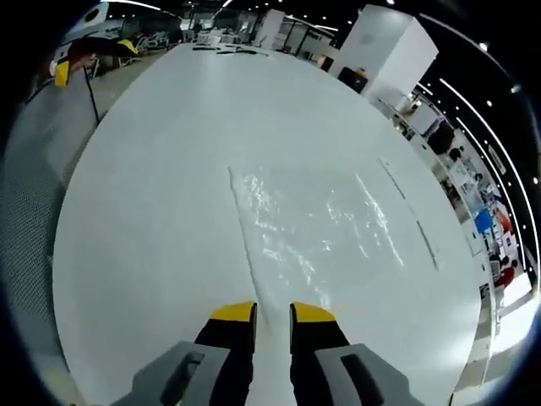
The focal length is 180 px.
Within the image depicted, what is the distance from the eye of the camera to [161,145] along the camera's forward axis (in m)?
0.183

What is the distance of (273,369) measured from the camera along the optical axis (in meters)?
0.106

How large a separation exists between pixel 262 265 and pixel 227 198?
74 mm

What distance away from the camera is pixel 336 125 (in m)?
0.367

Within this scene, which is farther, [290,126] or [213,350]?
[290,126]

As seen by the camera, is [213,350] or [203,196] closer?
[213,350]

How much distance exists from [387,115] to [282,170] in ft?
9.885

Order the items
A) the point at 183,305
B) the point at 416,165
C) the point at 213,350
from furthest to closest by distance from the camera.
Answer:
1. the point at 416,165
2. the point at 183,305
3. the point at 213,350

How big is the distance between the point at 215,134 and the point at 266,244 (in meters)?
0.167

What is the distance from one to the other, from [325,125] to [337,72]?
3.031 metres

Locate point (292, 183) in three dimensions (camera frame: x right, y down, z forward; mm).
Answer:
(26, -41, 214)

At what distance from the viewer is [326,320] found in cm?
7.8

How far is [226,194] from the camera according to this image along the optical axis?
0.177m

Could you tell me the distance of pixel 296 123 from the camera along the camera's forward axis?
304 mm

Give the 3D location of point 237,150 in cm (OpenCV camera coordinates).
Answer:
(-4.3, -8.6, 21.6)

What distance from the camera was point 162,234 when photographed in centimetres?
13.6

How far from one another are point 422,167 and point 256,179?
2.485 feet

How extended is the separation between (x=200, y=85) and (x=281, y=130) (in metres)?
0.240

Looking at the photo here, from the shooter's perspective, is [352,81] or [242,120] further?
[352,81]

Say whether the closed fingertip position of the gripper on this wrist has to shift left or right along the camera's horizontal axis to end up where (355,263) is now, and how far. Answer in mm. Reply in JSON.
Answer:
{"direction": "right", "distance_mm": 84}

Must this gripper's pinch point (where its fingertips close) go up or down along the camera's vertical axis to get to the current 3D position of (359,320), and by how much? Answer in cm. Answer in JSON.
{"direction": "down", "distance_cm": 5.4}

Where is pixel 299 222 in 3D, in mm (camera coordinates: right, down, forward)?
(29, 5, 187)

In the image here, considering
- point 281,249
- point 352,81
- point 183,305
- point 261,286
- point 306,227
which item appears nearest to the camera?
point 183,305

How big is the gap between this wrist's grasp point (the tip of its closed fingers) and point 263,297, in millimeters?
24

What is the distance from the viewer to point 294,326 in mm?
77

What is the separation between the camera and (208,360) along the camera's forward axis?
0.153 feet

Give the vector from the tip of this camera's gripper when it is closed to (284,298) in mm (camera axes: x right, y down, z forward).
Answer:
(0, 14, 14)
